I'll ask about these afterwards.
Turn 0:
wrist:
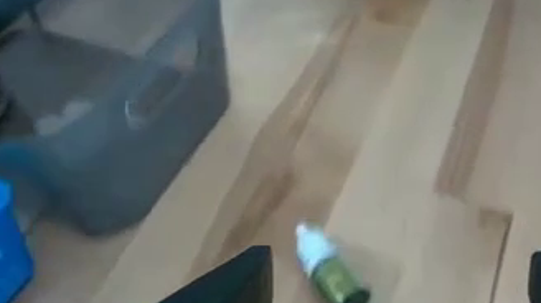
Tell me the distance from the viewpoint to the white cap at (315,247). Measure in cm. Approximately 24.2cm.
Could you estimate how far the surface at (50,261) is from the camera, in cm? It's 27.6cm away.
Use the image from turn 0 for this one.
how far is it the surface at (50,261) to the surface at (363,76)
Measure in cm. Around 20.1cm.
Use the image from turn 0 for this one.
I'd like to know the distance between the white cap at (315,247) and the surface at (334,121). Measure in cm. About 9.4cm apart.
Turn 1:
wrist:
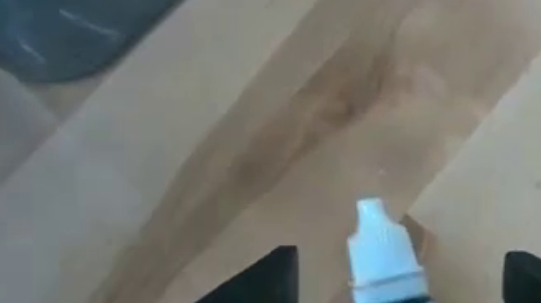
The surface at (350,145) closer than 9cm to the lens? No.
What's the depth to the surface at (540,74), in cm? About 13.8cm.
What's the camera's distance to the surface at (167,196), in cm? Roughly 14.8cm.
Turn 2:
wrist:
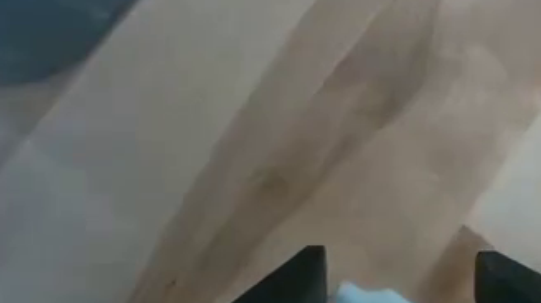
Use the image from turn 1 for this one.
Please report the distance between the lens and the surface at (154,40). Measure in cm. Close to 16.0cm.
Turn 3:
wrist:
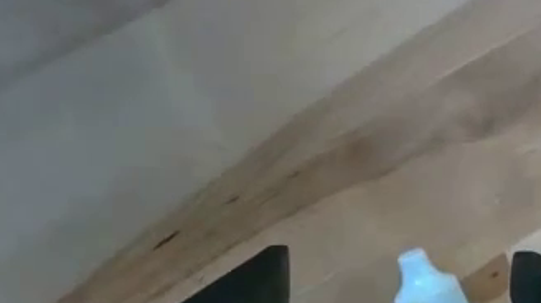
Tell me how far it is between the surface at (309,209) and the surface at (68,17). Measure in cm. Around 6.6cm.
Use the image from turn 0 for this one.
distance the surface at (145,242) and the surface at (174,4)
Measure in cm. Somewhere around 13.7cm.
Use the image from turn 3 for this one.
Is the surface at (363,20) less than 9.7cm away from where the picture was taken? No.
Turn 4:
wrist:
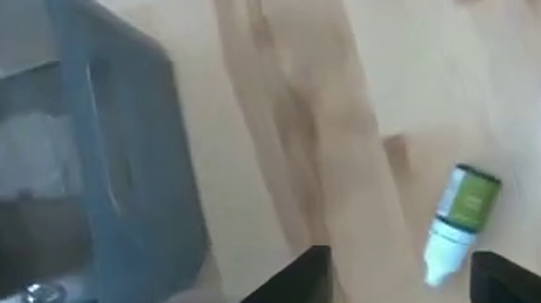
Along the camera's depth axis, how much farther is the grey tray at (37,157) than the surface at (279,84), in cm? The gap is 4.5cm.
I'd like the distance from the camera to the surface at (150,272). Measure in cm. Close to 20.0cm.
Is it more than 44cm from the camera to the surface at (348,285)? No.
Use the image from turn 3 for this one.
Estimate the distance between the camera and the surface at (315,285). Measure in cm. It's 12.1cm away.
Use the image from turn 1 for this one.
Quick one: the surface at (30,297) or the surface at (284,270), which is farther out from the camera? My answer is the surface at (30,297).
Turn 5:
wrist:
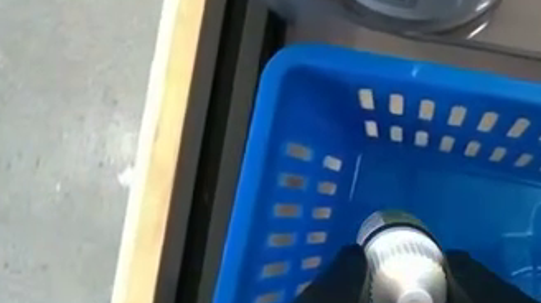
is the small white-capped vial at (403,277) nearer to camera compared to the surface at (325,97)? Yes.
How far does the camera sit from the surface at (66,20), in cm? 107.5cm or so.
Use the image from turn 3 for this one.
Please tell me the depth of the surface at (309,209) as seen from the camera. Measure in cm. The depth is 12.1cm.
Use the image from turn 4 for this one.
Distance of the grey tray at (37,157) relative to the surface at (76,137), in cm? Roughly 12.0cm in a straight line.
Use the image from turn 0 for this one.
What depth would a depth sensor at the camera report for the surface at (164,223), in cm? About 28.1cm.
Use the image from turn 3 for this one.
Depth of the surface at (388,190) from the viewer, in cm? Depth: 12.1cm.
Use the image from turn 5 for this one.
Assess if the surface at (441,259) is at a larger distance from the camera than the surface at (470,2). No.
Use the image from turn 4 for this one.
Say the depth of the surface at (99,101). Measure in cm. Somewhere near 19.4cm.
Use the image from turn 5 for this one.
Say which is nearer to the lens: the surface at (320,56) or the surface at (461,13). The surface at (320,56), by the look of it.
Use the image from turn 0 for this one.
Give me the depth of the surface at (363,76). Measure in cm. Roughly 33.2cm from the viewpoint.
